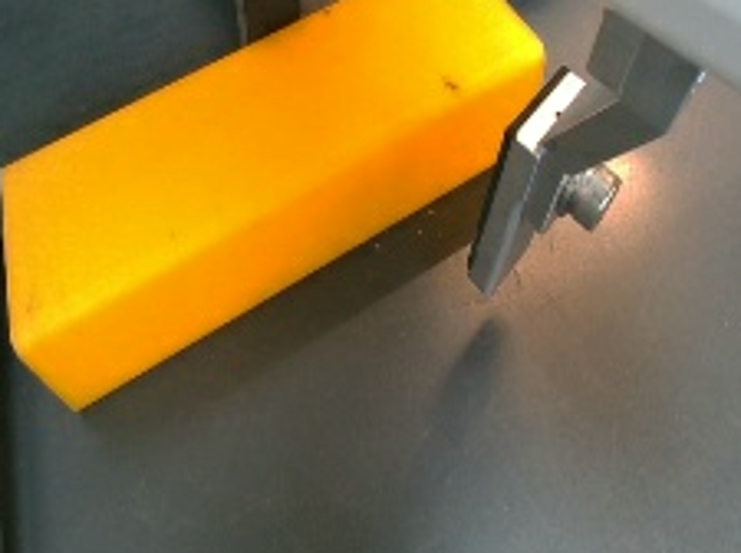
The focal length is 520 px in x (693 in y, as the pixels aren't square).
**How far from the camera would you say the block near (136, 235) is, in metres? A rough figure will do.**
0.13

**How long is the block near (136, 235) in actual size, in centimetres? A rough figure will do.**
15

